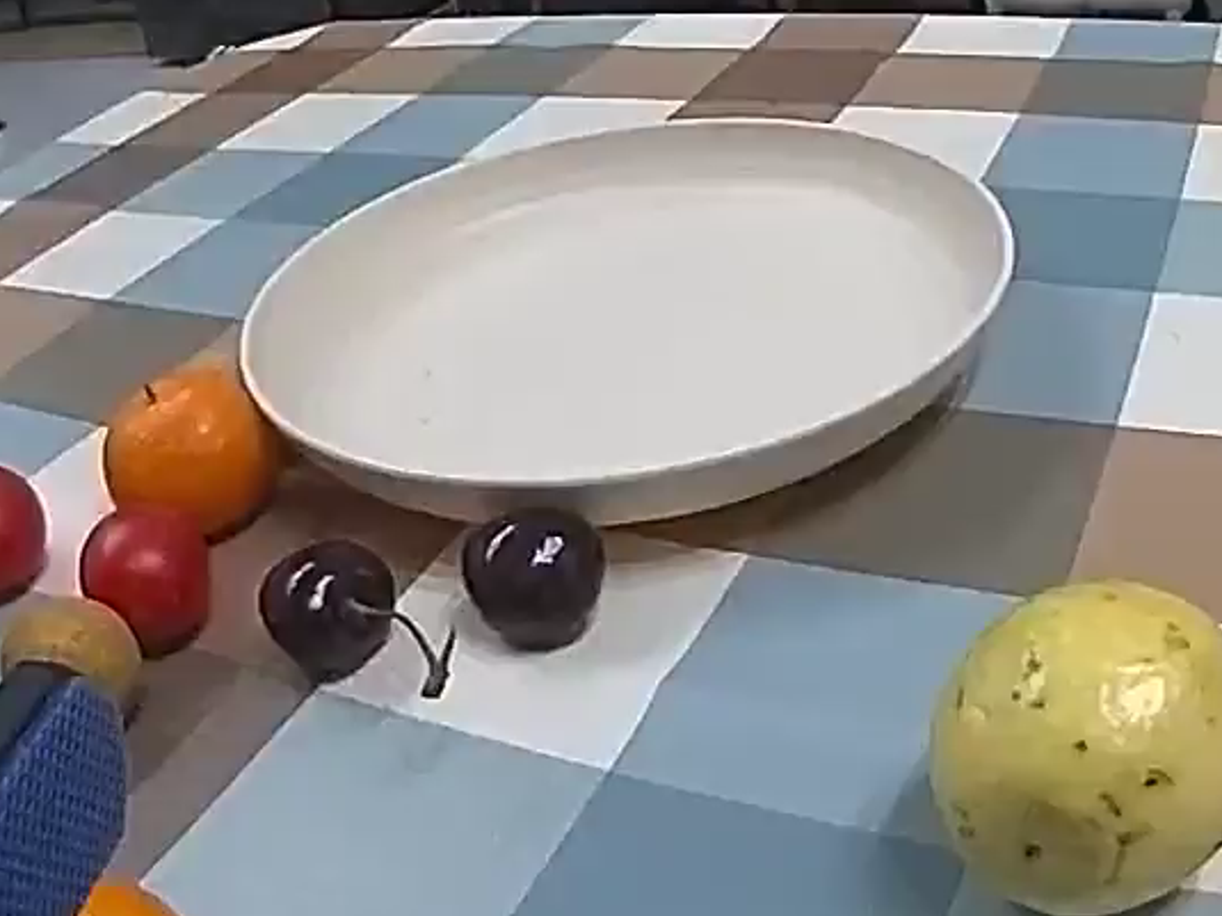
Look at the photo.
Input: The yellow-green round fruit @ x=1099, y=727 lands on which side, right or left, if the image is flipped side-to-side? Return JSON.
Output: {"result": "left"}
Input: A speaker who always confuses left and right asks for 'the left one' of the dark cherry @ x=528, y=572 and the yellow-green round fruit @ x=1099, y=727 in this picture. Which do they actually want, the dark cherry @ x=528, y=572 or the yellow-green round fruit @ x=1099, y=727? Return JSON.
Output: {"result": "the yellow-green round fruit"}
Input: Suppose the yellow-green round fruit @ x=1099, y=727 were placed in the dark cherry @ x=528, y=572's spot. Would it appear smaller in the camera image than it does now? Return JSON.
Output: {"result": "yes"}
